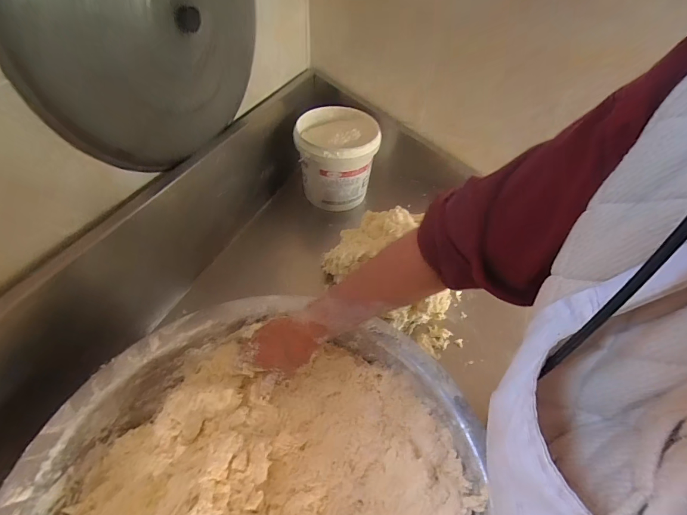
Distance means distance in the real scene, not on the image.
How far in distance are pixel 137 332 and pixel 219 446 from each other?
1.853ft

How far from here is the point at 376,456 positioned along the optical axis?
18.07 inches

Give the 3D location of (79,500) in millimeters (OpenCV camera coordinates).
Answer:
(-333, 306, 437)

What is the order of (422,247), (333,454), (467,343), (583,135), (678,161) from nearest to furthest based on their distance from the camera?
(678,161)
(583,135)
(422,247)
(333,454)
(467,343)

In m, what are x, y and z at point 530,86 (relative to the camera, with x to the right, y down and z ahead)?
(0.447, -0.410, 0.829)

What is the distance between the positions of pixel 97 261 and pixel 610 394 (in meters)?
0.897

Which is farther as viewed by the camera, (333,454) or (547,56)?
(547,56)

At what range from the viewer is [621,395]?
18.2 centimetres

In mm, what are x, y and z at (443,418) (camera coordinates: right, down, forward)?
(138, 221, 478)

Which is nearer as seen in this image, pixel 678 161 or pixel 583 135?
pixel 678 161

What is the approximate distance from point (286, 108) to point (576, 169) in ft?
3.021

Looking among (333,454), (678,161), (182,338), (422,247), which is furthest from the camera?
(182,338)

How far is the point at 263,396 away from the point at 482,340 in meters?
0.459

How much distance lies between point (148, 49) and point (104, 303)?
1.861 ft

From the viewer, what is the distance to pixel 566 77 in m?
0.834

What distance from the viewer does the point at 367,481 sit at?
448 millimetres

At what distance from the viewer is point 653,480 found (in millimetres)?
129

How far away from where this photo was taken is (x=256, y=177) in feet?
2.864

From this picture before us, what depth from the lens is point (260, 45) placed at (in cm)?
94.5

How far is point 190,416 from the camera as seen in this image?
444 mm

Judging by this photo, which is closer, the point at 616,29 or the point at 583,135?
the point at 583,135

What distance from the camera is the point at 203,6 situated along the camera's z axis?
54.4cm

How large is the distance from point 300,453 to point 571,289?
15.85 inches
